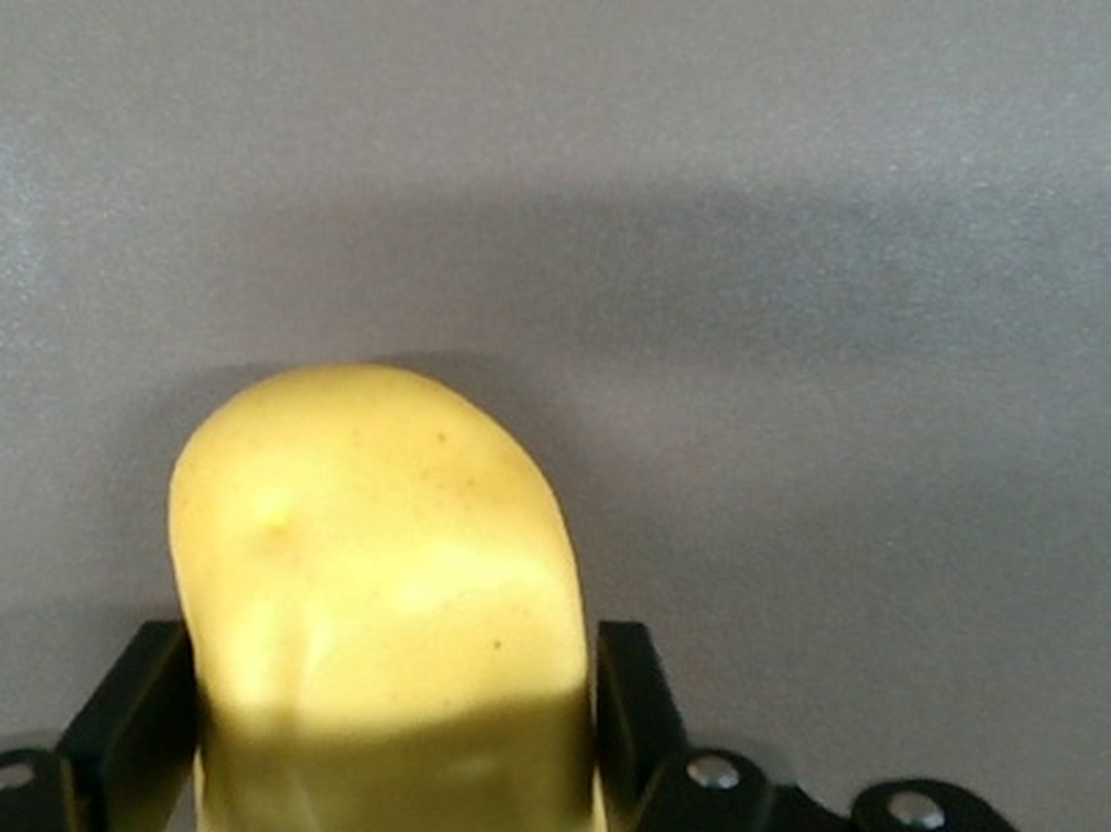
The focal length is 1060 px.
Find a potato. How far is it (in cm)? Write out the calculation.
Position in the image: (365, 537)
Endpoints: (202, 684), (586, 650)
Apparent span = √((586 - 202)² + (684 - 650)²) = 386 px
Real span ≈ 5.1 cm
Distance = focal length · real span / apparent span = 1060 · 5.1 / 386 = 14.0 cm
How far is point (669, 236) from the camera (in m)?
0.177
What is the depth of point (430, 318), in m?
0.175
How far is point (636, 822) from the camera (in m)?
0.105
